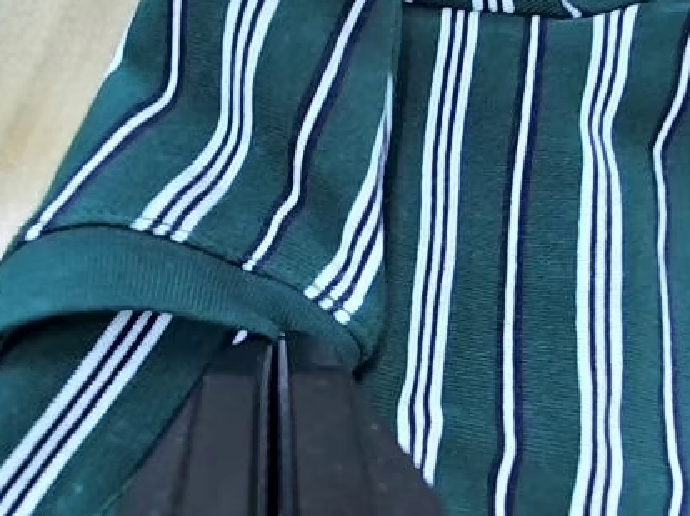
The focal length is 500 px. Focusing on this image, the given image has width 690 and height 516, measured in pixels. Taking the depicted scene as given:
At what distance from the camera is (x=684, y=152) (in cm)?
15.6

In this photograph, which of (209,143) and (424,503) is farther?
(209,143)

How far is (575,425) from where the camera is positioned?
0.12 meters

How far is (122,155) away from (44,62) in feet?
0.13

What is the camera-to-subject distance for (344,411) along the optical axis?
0.248 feet

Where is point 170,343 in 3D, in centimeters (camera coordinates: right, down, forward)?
(-3.5, 1.7, 9.7)

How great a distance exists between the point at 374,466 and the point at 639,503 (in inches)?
3.68

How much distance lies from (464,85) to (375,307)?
7.0 centimetres

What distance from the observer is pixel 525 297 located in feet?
0.43

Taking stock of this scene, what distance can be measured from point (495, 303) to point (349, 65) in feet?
0.23

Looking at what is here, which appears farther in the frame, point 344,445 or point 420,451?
point 420,451

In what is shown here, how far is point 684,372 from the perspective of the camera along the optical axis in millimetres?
139

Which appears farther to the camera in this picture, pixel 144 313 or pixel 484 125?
pixel 484 125

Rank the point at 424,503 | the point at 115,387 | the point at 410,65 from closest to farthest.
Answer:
1. the point at 424,503
2. the point at 115,387
3. the point at 410,65

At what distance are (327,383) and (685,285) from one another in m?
0.12

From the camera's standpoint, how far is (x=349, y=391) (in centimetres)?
8.1

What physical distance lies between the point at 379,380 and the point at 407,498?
0.05 m

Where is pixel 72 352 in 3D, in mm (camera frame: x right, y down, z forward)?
(-52, 18, 91)

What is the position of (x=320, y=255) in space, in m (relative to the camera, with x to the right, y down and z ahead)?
(-0.006, 0.000, 0.113)

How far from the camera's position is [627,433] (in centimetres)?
12.9

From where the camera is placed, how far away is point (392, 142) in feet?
0.45

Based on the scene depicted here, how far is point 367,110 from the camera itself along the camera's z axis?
12.9 cm

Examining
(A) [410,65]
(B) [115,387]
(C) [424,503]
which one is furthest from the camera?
(A) [410,65]
